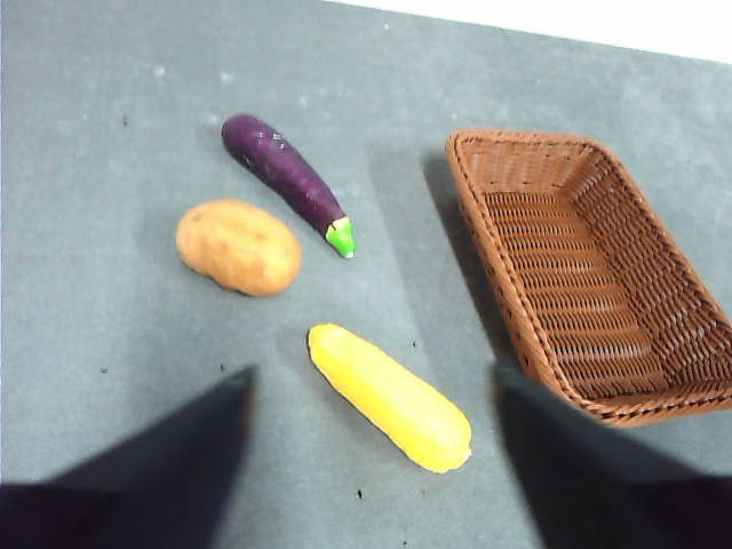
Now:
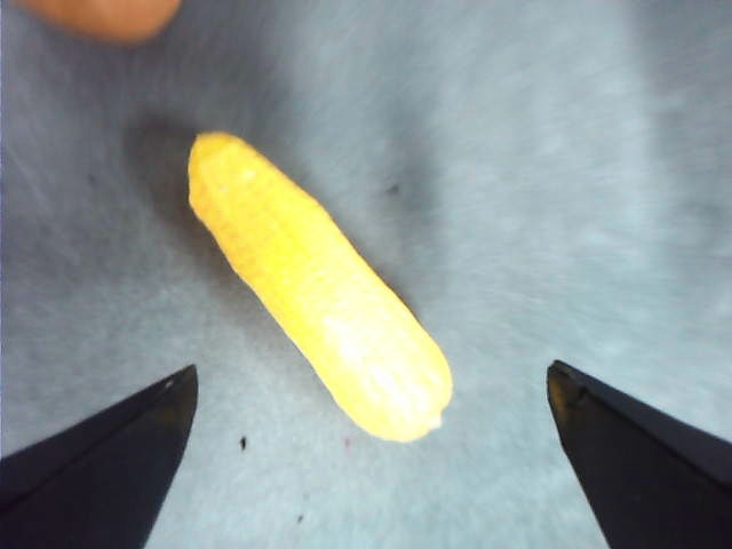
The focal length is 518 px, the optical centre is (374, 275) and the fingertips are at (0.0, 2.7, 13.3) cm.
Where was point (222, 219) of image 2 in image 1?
[330, 358]
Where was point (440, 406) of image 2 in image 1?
[467, 441]
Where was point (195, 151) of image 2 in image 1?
[311, 332]
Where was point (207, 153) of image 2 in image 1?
[318, 331]
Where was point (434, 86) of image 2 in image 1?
[422, 291]
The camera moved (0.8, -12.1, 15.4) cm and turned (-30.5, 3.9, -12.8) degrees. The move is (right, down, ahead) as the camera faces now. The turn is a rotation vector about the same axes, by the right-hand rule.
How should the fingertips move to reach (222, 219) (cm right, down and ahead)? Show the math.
Match in image 1: (330, 358)
Lens distortion: small
Without the rotation = (330, 358) rotated by (30.5, -3.9, 12.8) degrees = (304, 56)
Parallax in y = 56 - 219 = -163 px
Pixels from centre = 56 - 275 = -219 px
Depth = (focal length × move down - pixels from centre × move ahead) / parallax = (518 × (-12.1) - (-219) × 15.4) / (-163) = (-6267.8 - (-3372.6)) / (-163) = -2895.2 / (-163) = 17.8 cm
Right of the camera = (x - centre x) × depth / focal length = (222 - 374) × 17.8 / 518 = -5.2 cm
Down from the camera = (y - centre y) × depth / focal length = (219 - 275) × 17.8 / 518 = -1.9 cm
Offset = (right, down, depth) - fingertips = (-5.2, -1.9, 17.8) - (0.0, 2.7, 13.3) = (-5.2, -4.6, 4.5) cm
Between the fingers? no
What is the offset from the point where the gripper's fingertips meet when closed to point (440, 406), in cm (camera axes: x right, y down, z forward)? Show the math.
Match in image 1: (467, 441)
Lens distortion: small
Without the rotation = (467, 441) rotated by (30.5, -3.9, 12.8) degrees = (421, 172)
Parallax in y = 172 - 406 = -234 px
Pixels from centre = 172 - 275 = -103 px
Depth = (focal length × move down - pixels from centre × move ahead) / parallax = (518 × (-12.1) - (-103) × 15.4) / (-234) = (-6267.8 - (-1586.2)) / (-234) = -4681.6 / (-234) = 20.0 cm
Right of the camera = (x - centre x) × depth / focal length = (440 - 374) × 20.0 / 518 = 2.5 cm
Down from the camera = (y - centre y) × depth / focal length = (406 - 275) × 20.0 / 518 = 5.1 cm
Offset = (right, down, depth) - fingertips = (2.5, 5.1, 20.0) - (0.0, 2.7, 13.3) = (2.5, 2.4, 6.7) cm
Between the fingers? no
